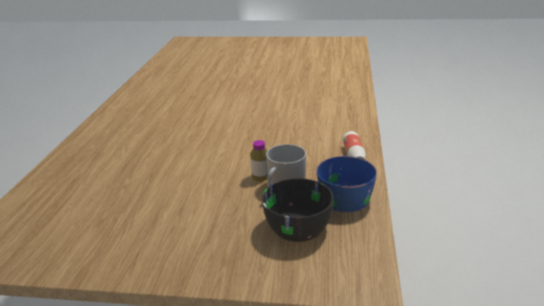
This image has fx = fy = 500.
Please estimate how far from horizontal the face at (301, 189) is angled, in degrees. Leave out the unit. 83
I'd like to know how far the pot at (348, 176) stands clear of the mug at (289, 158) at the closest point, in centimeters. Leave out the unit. 3.6
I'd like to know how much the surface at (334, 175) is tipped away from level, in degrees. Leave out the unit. 79
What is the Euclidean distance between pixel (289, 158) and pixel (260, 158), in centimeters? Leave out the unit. 7.7
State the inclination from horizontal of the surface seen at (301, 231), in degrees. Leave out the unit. 77
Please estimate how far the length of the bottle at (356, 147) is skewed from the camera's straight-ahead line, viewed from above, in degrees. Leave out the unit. 1
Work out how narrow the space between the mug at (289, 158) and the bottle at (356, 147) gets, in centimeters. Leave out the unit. 13.2
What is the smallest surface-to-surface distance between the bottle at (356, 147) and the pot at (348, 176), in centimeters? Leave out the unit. 6.1
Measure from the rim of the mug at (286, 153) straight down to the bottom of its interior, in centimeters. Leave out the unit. 8.3
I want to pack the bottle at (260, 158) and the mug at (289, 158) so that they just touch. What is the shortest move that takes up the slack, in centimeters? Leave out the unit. 0.7
